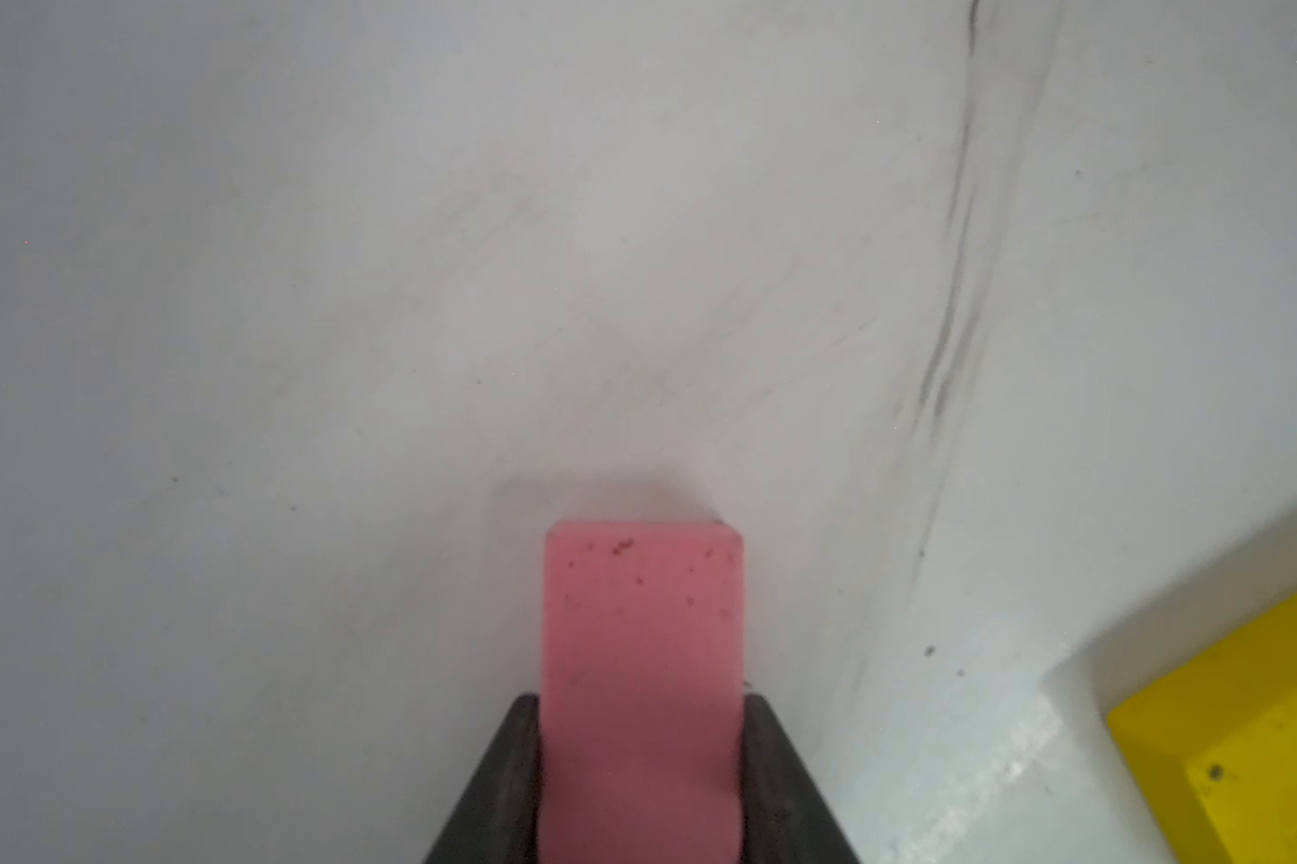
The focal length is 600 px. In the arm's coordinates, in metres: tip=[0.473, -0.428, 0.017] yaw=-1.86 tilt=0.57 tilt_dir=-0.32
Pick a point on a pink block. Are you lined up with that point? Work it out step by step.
Pink block: pixel (640, 828)
Spot straight below the gripper: (642, 733)
Error right in the image ≈ -0.001 m
Error up in the image ≈ -0.008 m
Image right, in the arm's axes = (cos(yaw), sin(yaw)) = (cos(-1.86), sin(-1.86)) = (-0.285, -0.958)
Image up, in the arm's axes = (-sin(yaw), cos(yaw)) = (0.958, -0.285)
Move = error right × image right + error up × image up = -0.001 × (-0.285, -0.958) + (-0.008) × (0.958, -0.285) = (-0.007, 0.003) m
New position = tip + move = (0.473, -0.428) + (-0.007, 0.003) = (0.466, -0.425) m
Distance to move = √((-0.007)² + 0.003²) = 0.008 m
Lined up (within 0.02 m)? 0.008 < 0.02, so yes
